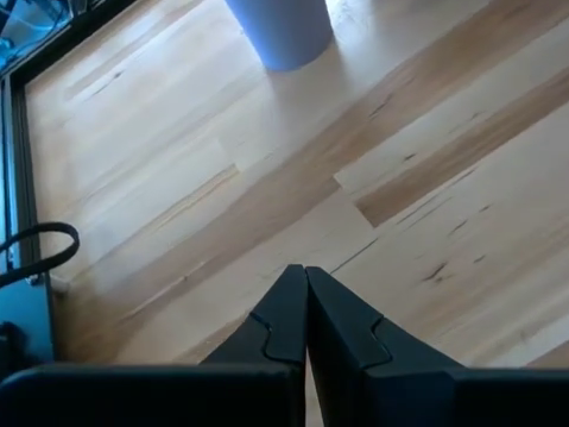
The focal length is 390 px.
The spot at pixel (1,95) is farther from the camera than the spot at pixel (403,158) by 0.189 m.
The distance between the lens and the spot at pixel (166,345) is 0.220 m.
In camera coordinates, the spot at pixel (501,276) has a depth of 0.178 m.
In this image, the depth of the spot at pixel (207,283) is roughly 0.230 m.
A straight line from the spot at pixel (303,19) to the spot at pixel (207,283) would be 0.184 m long.
The picture puts the spot at pixel (303,19) at a depth of 0.259 m.
The scene depth at the spot at pixel (409,86) is 0.244 m.
